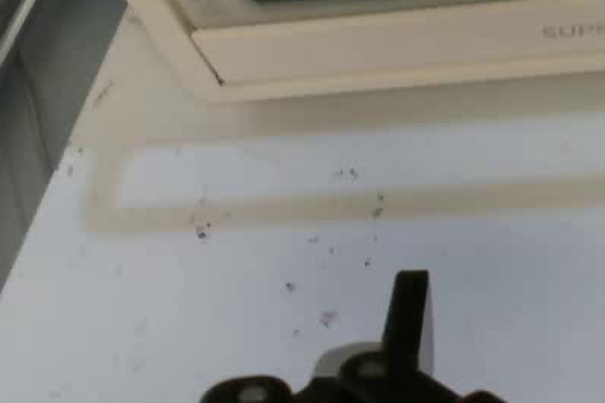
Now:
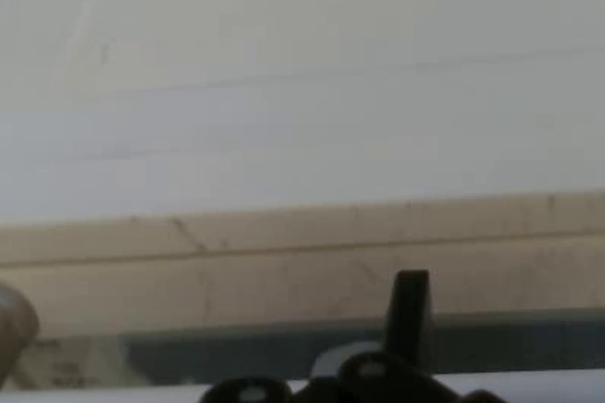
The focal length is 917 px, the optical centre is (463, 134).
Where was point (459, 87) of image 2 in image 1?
out of view
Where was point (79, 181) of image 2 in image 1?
out of view
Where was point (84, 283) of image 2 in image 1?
out of view
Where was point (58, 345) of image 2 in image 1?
out of view
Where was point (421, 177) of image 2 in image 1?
out of view
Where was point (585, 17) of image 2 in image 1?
out of view
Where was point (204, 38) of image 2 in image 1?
out of view
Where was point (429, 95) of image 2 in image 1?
out of view
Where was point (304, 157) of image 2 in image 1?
out of view
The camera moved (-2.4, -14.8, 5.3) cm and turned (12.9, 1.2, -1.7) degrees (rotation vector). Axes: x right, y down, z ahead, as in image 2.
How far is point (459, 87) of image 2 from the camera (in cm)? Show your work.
Same point in image 1: out of view, so can't triangulate
Depth ≈ 26.0 cm
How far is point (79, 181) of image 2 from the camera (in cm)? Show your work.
Same point in image 1: out of view, so can't triangulate
Depth ≈ 24.9 cm
